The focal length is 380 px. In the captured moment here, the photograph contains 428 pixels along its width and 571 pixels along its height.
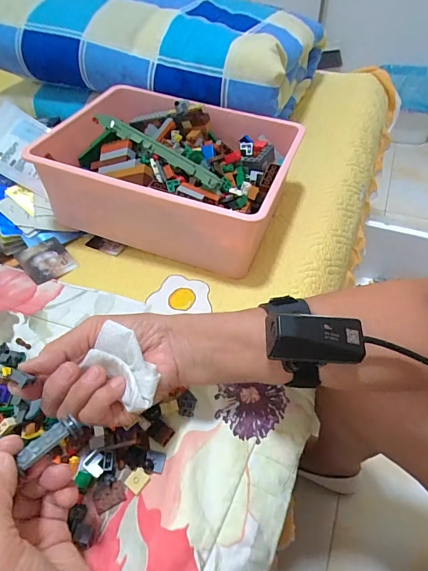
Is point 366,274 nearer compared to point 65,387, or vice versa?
point 65,387

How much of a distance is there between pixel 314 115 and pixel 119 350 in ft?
2.24

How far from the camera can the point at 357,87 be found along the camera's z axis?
892 mm

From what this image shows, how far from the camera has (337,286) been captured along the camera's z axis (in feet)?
1.74

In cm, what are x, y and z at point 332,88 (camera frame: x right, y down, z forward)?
(27.5, -45.4, 87.3)

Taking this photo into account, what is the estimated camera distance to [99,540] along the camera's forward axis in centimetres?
28.5

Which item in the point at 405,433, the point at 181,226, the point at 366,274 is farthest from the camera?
the point at 366,274

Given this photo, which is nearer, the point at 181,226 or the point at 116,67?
the point at 181,226

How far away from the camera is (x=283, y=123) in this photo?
21.17 inches

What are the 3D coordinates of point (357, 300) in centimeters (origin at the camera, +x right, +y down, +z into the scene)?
(11.8, 1.3, 31.0)

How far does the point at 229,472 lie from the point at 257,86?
0.51 metres

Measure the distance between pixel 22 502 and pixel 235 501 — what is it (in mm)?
156

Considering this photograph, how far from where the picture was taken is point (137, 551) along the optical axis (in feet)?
0.90

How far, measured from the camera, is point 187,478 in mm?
302

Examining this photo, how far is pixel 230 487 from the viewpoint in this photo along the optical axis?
30.6 cm

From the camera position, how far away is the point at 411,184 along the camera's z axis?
1477 mm

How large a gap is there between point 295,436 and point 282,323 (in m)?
0.14

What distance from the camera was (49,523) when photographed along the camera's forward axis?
0.805 ft

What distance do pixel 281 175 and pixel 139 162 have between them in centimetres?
17.5

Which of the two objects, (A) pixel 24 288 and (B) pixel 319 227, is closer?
(A) pixel 24 288

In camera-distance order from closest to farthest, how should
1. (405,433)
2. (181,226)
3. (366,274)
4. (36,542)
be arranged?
(36,542)
(405,433)
(181,226)
(366,274)

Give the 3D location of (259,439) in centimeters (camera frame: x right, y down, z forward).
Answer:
(4.0, 13.7, 33.5)

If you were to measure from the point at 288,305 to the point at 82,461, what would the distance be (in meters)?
0.21
